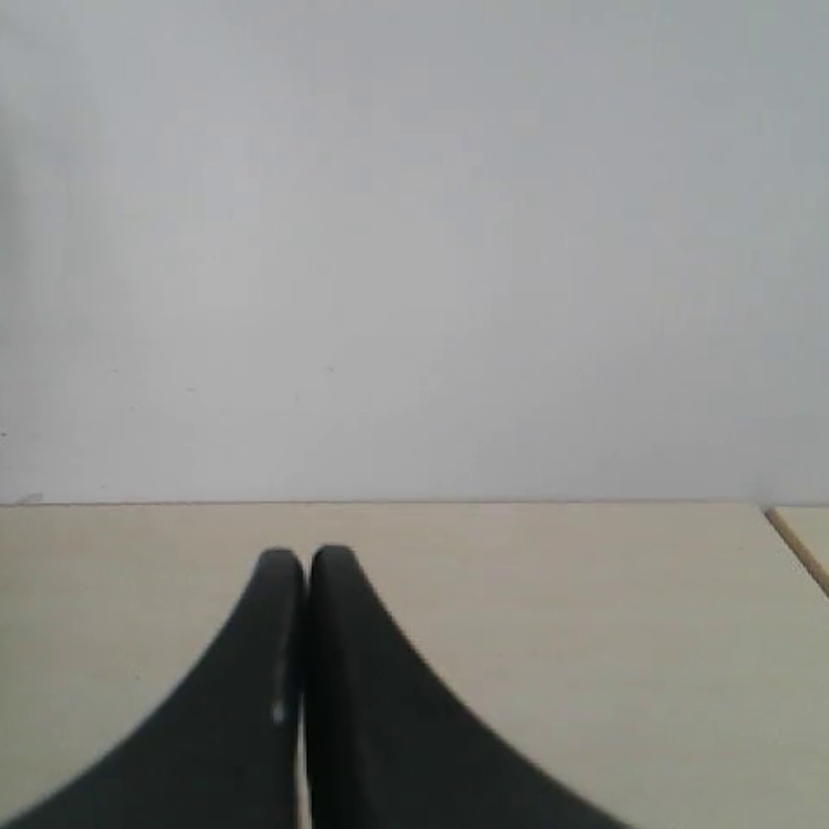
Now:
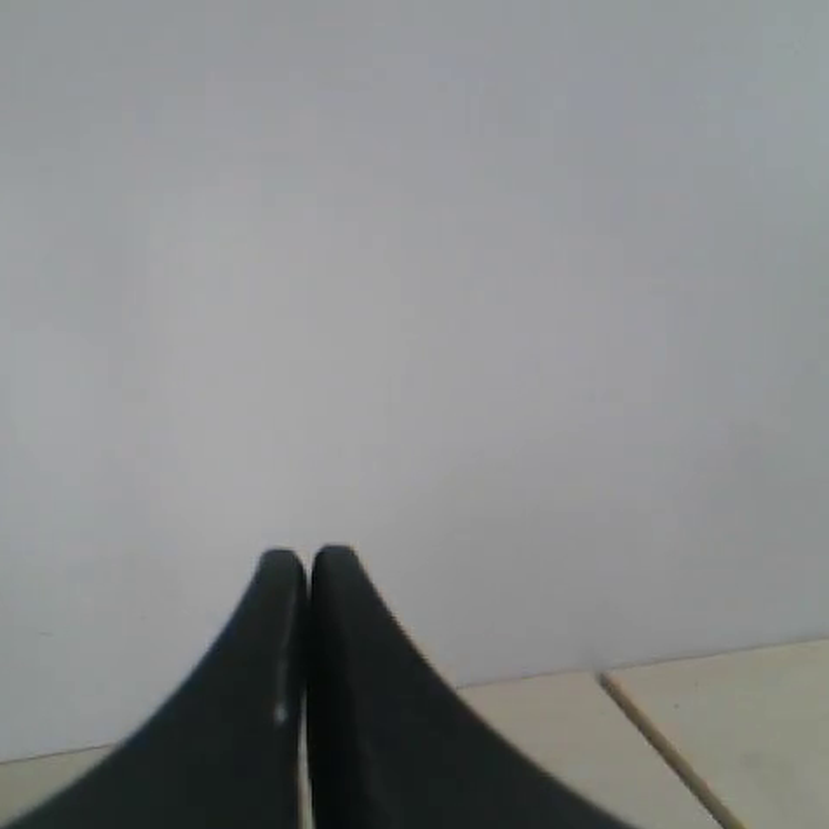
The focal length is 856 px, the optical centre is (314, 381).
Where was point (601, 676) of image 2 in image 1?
[767, 511]
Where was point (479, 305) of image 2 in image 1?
[758, 74]
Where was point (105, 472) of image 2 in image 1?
[274, 228]
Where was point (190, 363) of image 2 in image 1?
[389, 109]
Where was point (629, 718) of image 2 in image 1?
[796, 559]
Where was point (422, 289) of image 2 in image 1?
[692, 45]
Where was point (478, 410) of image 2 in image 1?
[717, 206]
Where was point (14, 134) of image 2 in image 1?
out of view
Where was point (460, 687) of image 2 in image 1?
[610, 499]
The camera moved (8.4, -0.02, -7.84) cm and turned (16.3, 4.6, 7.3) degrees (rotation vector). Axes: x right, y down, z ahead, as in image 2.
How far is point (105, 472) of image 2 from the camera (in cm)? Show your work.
In image 1: (274, 228)
Lens distortion: small
Without the rotation = (274, 228) rotated by (-16.3, -4.6, -7.3) degrees = (202, 483)
Disparity in x = 202 - 105 = 97 px
Pixels from centre = 202 - 314 = -112 px
Depth = (focal length · move right - pixels from centre · move ahead) / disparity = (856 · 8.4 - (-112) · (-7.84)) / 97 = (7190.4 - 878.08) / 97 = 6312.32 / 97 = 65.1 cm
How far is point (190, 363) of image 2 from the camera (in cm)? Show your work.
In image 1: (389, 109)
Lens distortion: small
Without the rotation = (389, 109) rotated by (-16.3, -4.6, -7.3) degrees = (300, 358)
Disparity in x = 300 - 190 = 110 px
Pixels from centre = 300 - 314 = -14 px
Depth = (focal length · move right - pixels from centre · move ahead) / disparity = (856 · 8.4 - (-14) · (-7.84)) / 110 = (7190.4 - 109.76) / 110 = 7080.64 / 110 = 64.4 cm
